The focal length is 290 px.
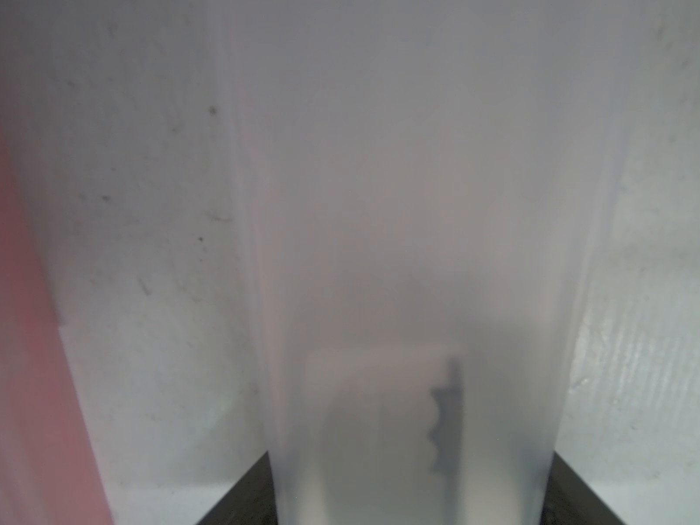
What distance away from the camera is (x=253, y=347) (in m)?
0.092

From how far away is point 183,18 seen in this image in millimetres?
75

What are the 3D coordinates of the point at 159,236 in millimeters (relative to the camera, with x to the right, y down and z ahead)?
(-49, -6, 87)

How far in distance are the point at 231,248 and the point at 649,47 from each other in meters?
0.112

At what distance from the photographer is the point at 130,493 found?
0.365ft

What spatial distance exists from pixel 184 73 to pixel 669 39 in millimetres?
112

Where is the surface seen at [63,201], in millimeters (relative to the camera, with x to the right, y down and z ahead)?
(-70, -14, 86)

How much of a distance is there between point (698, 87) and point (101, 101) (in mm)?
139

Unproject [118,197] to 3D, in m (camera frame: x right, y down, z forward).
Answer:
(-0.057, -0.015, 0.085)

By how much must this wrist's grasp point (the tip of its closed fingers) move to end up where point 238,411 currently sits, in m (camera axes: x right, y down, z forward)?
(-0.049, -0.010, 0.007)

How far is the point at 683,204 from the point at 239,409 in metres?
0.139

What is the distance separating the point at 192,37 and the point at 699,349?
0.157 meters

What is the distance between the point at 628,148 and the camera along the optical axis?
0.214 feet

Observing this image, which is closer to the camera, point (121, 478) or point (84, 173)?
point (84, 173)

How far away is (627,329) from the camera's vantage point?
74 mm

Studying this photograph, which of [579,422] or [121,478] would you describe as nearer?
[579,422]

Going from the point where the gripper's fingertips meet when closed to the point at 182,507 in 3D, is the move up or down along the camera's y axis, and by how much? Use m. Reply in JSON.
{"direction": "down", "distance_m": 0.027}

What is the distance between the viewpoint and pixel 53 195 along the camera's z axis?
0.280 ft

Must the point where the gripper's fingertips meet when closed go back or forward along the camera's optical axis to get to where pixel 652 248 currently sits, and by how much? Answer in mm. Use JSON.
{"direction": "back", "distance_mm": 23}

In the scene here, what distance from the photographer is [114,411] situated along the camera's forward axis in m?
0.102

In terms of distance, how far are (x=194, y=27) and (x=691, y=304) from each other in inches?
5.69

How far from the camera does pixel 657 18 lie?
59mm

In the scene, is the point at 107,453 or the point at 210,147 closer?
the point at 210,147

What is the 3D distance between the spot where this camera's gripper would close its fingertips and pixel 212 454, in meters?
0.061

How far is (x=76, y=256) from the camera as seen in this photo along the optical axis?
8.9cm
